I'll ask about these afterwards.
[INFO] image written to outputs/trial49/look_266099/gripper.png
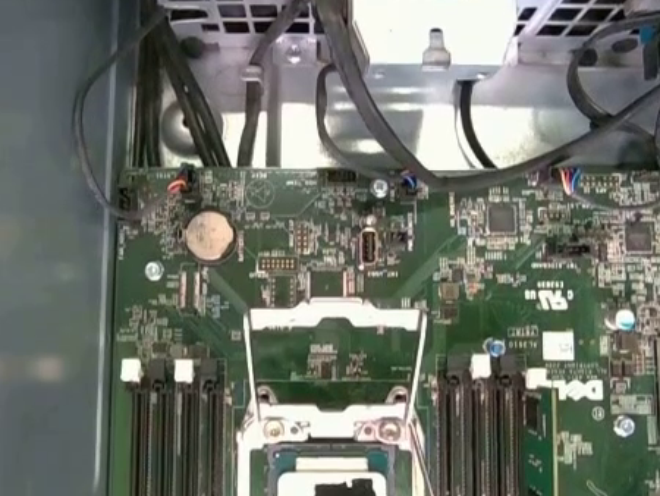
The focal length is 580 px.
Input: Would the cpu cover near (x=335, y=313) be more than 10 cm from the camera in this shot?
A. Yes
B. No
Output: A
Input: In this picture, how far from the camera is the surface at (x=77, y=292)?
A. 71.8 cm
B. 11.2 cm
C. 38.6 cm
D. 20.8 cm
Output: D
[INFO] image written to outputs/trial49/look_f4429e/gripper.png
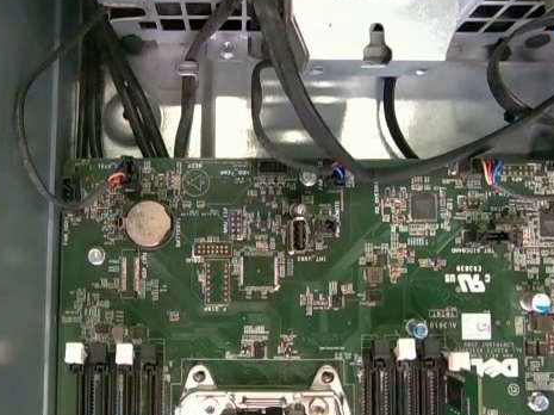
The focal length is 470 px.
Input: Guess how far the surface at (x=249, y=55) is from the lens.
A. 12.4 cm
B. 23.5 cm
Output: B
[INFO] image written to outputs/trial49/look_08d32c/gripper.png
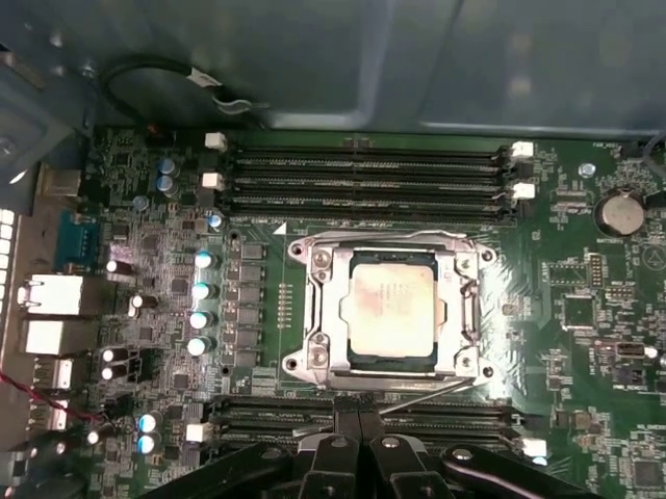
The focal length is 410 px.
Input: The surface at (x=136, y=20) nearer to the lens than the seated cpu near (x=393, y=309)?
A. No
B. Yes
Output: B
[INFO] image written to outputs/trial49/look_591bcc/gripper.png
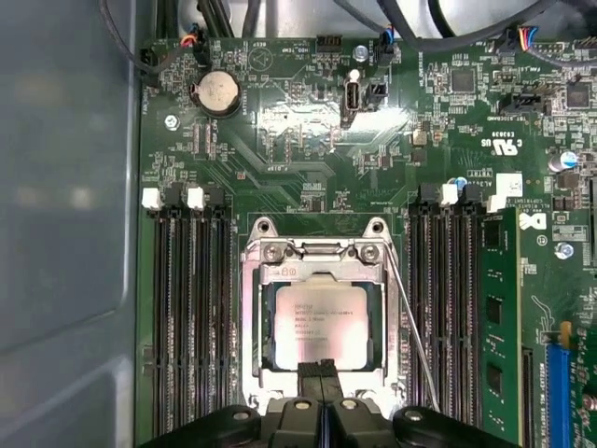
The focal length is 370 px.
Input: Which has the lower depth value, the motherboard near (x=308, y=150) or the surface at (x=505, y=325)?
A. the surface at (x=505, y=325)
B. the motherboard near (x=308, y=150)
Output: A
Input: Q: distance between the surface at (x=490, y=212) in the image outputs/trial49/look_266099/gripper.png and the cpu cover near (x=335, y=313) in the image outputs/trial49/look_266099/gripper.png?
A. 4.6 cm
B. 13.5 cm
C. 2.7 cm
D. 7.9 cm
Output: D
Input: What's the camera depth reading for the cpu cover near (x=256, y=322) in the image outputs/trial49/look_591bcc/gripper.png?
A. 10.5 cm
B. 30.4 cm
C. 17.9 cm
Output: C
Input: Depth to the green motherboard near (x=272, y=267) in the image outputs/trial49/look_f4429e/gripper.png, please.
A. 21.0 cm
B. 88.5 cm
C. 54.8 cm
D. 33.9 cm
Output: A
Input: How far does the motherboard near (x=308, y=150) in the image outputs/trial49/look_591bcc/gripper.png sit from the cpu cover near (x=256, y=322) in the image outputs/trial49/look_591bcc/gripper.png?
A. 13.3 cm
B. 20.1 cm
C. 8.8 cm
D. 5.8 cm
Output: C
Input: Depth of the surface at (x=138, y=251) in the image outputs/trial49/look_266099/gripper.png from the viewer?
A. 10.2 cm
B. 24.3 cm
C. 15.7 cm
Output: B
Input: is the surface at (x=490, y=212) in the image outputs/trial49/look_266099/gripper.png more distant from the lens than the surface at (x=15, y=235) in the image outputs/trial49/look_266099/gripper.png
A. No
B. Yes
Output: B
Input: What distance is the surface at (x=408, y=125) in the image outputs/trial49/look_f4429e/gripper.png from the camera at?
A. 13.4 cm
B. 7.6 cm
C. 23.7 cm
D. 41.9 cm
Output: C
